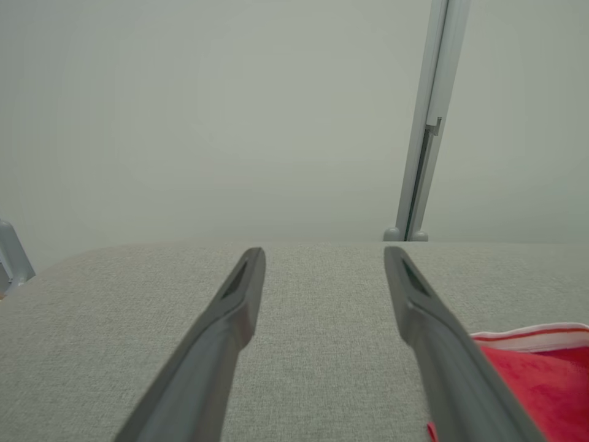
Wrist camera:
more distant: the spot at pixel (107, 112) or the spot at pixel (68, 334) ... The spot at pixel (107, 112)
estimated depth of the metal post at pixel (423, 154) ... 65.6 cm
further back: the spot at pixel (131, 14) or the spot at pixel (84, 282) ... The spot at pixel (131, 14)
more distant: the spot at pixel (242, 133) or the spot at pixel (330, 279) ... The spot at pixel (242, 133)
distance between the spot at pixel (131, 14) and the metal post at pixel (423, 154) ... 63.4 cm
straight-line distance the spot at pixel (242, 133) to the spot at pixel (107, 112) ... 27.6 cm
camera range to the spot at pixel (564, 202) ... 64.8 cm
